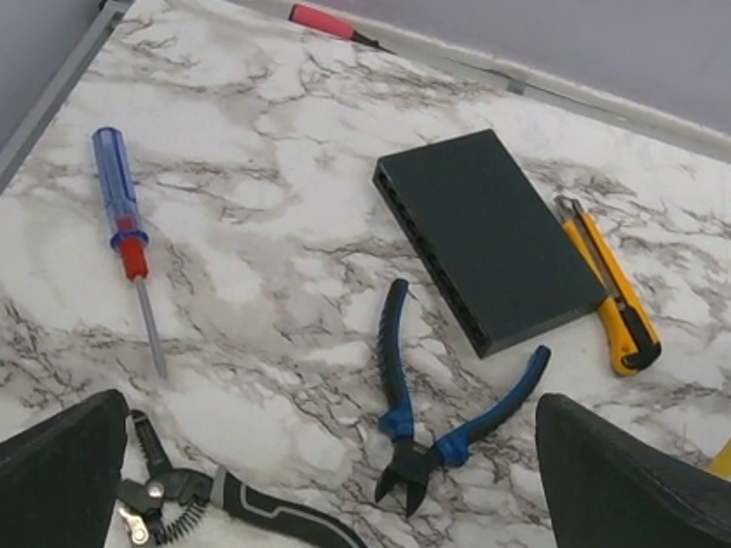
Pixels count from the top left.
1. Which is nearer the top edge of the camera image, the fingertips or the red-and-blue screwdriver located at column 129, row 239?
The red-and-blue screwdriver located at column 129, row 239
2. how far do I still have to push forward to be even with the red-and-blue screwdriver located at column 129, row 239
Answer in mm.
231 mm
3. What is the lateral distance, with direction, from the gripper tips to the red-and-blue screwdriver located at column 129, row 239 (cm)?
Left 13.7 cm
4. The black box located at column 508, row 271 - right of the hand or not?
Yes
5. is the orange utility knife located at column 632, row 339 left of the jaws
No
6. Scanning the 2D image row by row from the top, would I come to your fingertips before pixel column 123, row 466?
Yes
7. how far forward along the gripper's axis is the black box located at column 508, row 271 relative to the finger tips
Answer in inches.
9.5 in
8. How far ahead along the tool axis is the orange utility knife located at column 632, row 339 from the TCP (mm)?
204 mm
